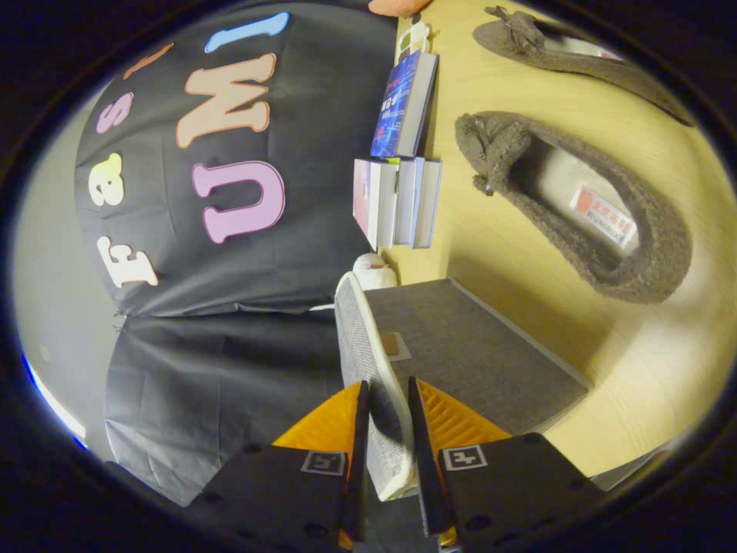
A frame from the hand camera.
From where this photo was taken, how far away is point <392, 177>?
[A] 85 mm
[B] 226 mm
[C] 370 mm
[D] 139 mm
[C] 370 mm
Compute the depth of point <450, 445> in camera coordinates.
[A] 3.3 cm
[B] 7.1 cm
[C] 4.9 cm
[B] 7.1 cm
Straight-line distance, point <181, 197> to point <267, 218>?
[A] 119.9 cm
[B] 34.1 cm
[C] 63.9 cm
[B] 34.1 cm
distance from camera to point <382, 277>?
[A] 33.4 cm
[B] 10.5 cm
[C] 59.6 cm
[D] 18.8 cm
[C] 59.6 cm
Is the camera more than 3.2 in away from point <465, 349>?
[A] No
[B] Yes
[B] Yes
